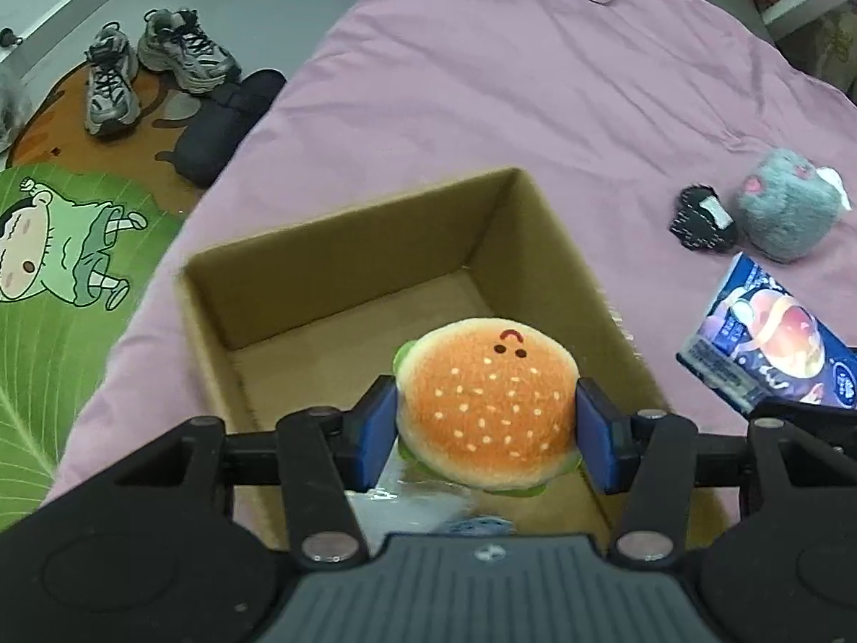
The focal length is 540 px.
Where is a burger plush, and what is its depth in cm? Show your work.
Pixel: (487, 386)
Edge pixels: (486, 318), (486, 490)
Apparent span = 490 − 318 = 172 px
True span ≈ 4.6 cm
Distance from the camera = focal length × true span / apparent span = 540 × 4.6 / 172 = 14.4 cm
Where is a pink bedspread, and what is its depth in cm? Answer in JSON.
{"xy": [467, 61], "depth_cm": 41.3}
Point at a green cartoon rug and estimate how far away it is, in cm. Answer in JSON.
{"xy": [46, 263], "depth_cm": 65.0}
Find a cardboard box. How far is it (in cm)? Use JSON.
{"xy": [299, 315], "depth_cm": 25.4}
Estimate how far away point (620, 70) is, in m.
0.46
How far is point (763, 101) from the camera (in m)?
0.51
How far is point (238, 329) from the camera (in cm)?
23.6
